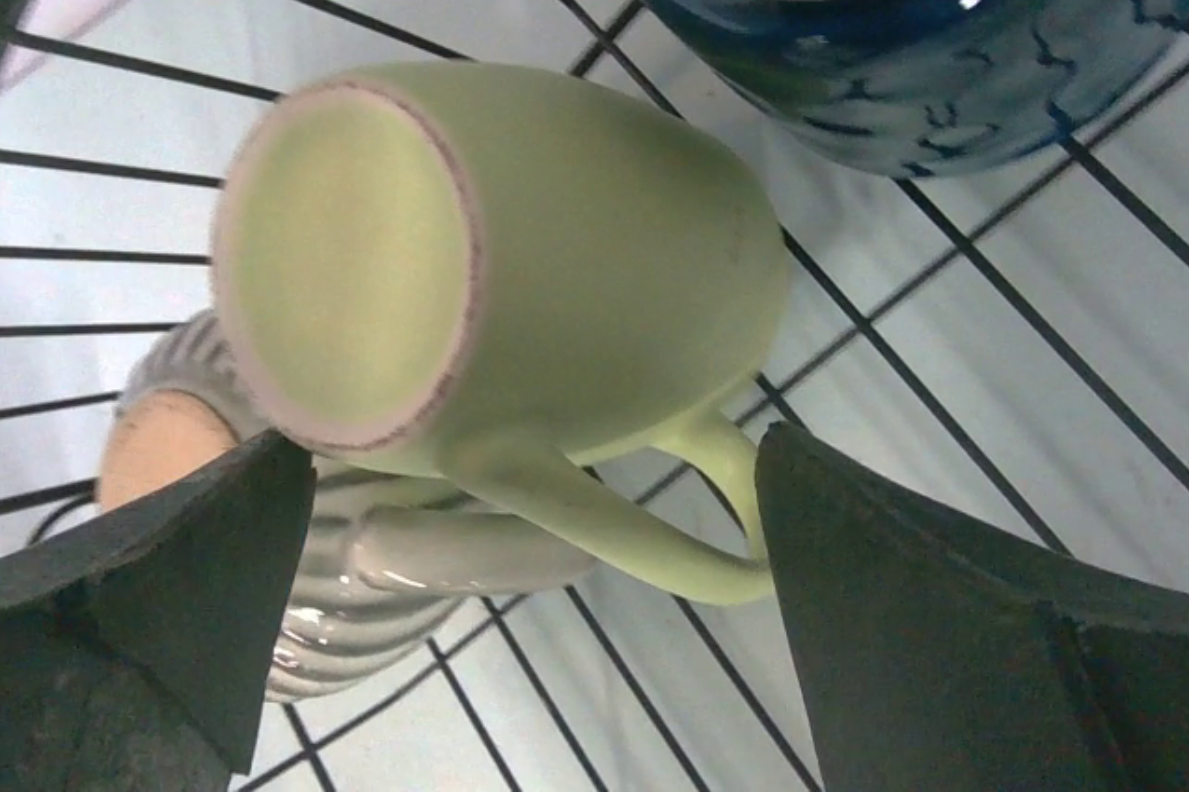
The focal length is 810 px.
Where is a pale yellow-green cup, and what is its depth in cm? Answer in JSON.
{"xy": [591, 336], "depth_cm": 12.6}
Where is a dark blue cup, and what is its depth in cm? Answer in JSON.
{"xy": [932, 27], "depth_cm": 9.2}
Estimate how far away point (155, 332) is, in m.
0.354
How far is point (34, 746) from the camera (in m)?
0.067
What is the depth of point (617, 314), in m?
0.128
